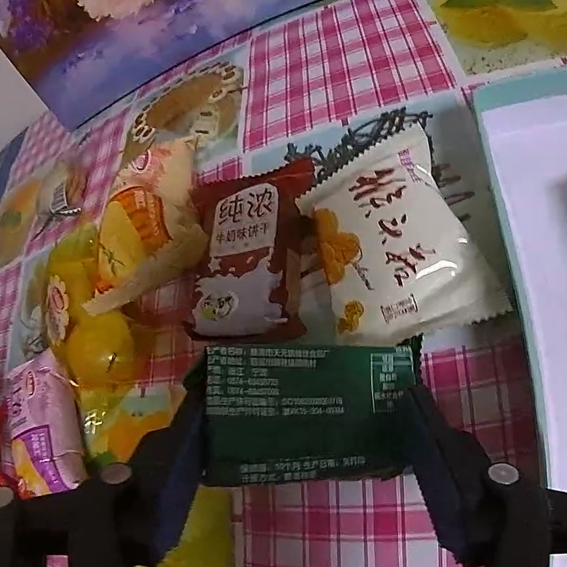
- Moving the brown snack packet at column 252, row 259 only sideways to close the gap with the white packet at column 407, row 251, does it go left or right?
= right
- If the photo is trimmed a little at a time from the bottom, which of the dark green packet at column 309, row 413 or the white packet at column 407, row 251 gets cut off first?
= the dark green packet
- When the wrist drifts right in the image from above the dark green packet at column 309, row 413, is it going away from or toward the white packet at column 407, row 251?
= toward
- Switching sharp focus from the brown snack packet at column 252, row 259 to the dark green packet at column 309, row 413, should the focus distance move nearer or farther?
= nearer
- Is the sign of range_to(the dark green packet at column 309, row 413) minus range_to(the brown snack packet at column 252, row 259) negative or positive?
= negative
